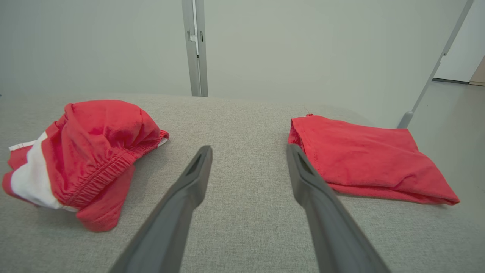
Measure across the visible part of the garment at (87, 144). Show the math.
Physical span ≈ 12.9 cm
Endpoints: (50, 207), (114, 100)
Span in pixels = √((114 - 50)² + (207 - 100)²) = 125 px
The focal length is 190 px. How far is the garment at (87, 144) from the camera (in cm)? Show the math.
Depth = focal length × physical span / span in pixels = 190 × 12.9 / 125 = 19.6 cm
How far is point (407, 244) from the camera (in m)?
0.201
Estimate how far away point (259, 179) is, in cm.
25.9
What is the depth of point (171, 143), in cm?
30.8
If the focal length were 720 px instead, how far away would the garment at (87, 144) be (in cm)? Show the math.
Depth = focal length × physical span / span in pixels = 720 × 12.9 / 125 = 74.3 cm
